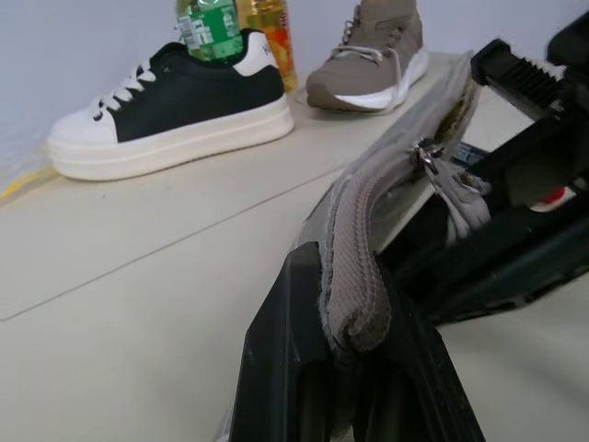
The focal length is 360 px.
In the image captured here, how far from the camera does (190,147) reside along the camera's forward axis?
14.33 inches

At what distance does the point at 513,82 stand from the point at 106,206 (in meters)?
0.31

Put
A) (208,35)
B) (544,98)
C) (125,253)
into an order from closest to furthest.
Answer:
(544,98) → (125,253) → (208,35)

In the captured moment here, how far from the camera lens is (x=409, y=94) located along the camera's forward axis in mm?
472

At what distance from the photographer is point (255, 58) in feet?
1.19

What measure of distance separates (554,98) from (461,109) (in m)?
0.03

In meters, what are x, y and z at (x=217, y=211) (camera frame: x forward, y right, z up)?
(0.283, -0.059, 0.009)

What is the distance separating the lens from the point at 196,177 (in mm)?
342

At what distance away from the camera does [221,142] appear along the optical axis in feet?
1.22

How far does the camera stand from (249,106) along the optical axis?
36.9cm

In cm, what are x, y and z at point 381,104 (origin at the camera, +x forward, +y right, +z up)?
(40.8, 9.9, 13.4)

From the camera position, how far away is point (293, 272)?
0.225 ft

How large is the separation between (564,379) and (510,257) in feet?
0.29

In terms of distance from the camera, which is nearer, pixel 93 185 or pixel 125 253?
pixel 125 253

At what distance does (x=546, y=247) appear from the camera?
0.09 meters

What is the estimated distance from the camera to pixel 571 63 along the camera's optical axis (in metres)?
0.10

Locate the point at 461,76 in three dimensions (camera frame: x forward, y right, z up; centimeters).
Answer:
(11.9, 5.5, 4.9)

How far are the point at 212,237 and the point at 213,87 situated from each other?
0.17 metres

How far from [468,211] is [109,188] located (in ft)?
1.11

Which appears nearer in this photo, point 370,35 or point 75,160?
point 75,160

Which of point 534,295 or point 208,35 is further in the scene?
point 208,35

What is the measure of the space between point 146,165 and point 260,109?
0.419 ft

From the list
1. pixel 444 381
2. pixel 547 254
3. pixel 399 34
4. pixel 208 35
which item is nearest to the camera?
pixel 444 381
